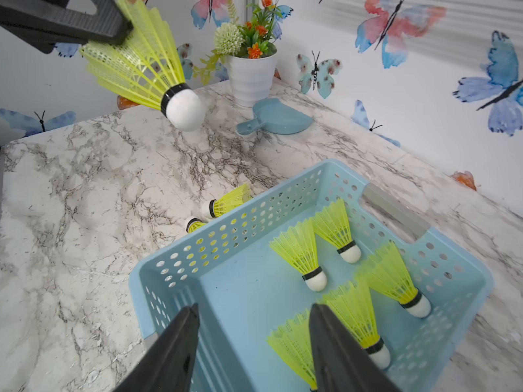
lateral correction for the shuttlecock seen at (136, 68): left
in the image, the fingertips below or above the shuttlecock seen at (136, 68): below
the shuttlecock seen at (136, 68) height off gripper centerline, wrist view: 92 millimeters up
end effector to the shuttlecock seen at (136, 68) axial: 80 millimeters
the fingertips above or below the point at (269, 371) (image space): above
